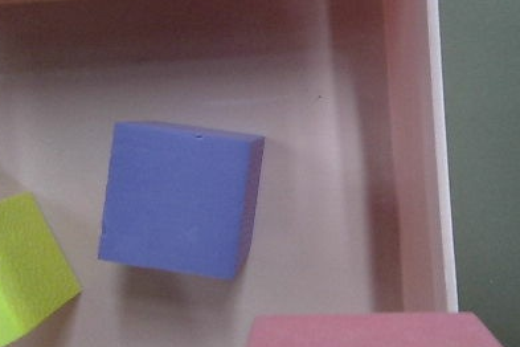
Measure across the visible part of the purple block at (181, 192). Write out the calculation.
Real size ≈ 6.3 cm
Edges: (171, 270), (190, 126)
Apparent size = √((190 − 171)² + (270 − 126)²) = 145 px
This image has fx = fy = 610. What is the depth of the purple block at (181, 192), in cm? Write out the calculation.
Depth = focal length × real size / apparent size = 610 × 6.3 / 145 = 26.5 cm
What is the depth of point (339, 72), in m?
0.32
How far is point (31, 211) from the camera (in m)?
0.32
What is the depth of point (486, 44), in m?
0.32
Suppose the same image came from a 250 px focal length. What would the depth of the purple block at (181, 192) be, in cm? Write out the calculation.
Depth = focal length × real size / apparent size = 250 × 6.3 / 145 = 10.9 cm
